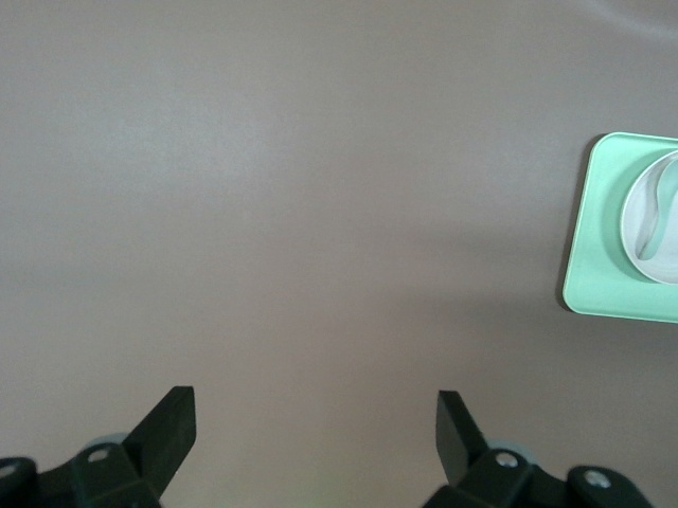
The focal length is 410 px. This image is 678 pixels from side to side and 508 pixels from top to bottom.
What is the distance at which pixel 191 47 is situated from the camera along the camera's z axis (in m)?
0.553

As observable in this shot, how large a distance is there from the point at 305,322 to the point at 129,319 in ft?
0.865

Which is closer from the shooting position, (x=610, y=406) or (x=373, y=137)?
(x=373, y=137)

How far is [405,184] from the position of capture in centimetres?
58.8

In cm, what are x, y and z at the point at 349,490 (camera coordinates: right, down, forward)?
(1.1, 37.7, 66.3)

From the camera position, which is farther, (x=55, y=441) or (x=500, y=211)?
(x=55, y=441)

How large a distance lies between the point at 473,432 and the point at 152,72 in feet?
2.009

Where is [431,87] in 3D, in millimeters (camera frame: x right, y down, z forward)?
(124, -238, 568)

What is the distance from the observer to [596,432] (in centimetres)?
65.5

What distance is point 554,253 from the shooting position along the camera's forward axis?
23.94 inches

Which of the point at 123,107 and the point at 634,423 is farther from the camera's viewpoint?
the point at 634,423

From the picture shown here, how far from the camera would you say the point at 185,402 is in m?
0.142

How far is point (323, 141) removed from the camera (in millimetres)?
577

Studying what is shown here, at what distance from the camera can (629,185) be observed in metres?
0.584

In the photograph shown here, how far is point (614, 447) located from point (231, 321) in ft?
2.119

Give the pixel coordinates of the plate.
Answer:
(663,270)

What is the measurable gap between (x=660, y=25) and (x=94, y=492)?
2.535 feet

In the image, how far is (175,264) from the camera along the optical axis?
600 mm
